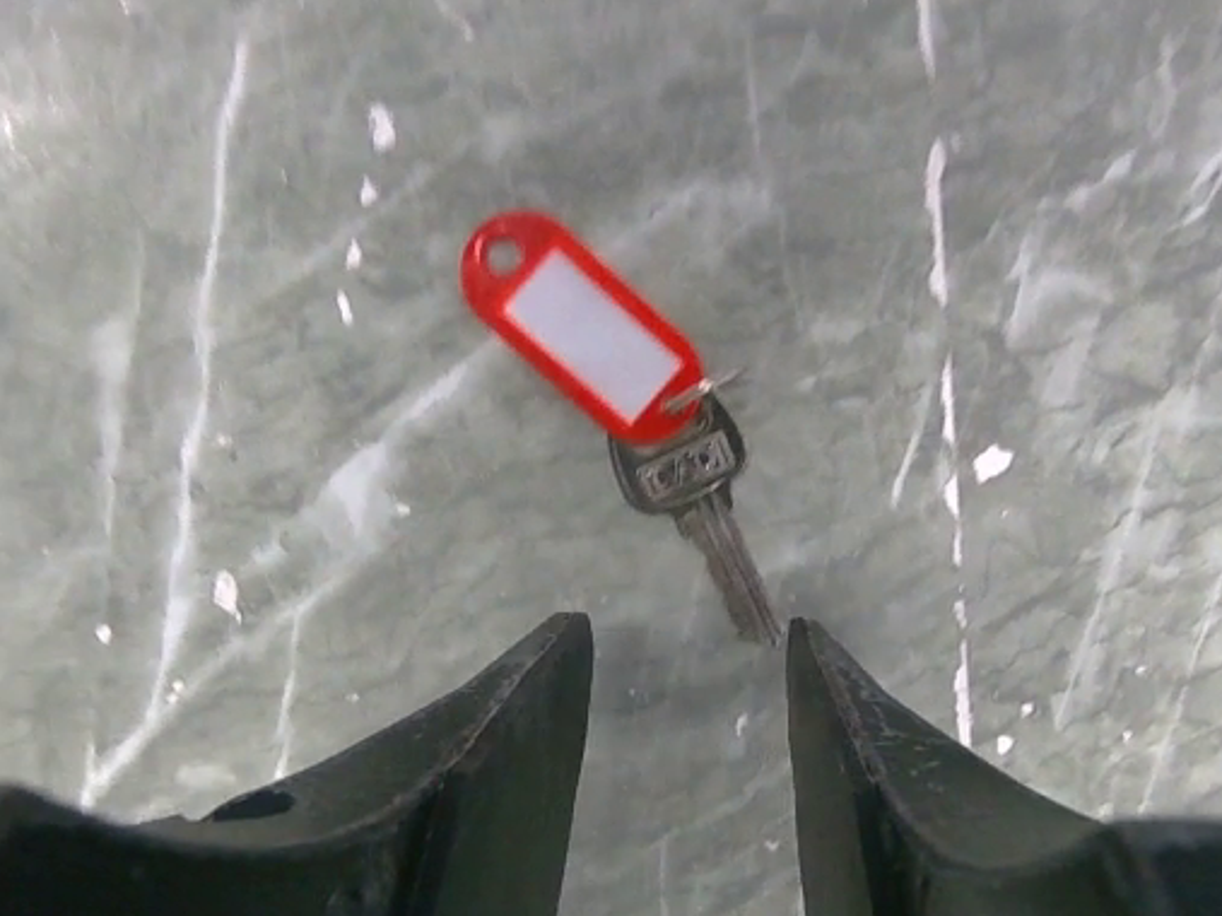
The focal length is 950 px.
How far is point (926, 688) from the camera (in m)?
0.194
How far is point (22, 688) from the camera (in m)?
0.153
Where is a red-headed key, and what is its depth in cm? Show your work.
Pixel: (531, 280)
Opposite edges: (540, 373), (623, 282)
Size in pixels = sqrt((623 - 540)**2 + (373 - 282)**2) = 123 px
Real size ~ 2.2 cm
Depth = focal length * real size / size in pixels = 950 * 2.2 / 123 = 17.0 cm
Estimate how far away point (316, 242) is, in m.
0.156
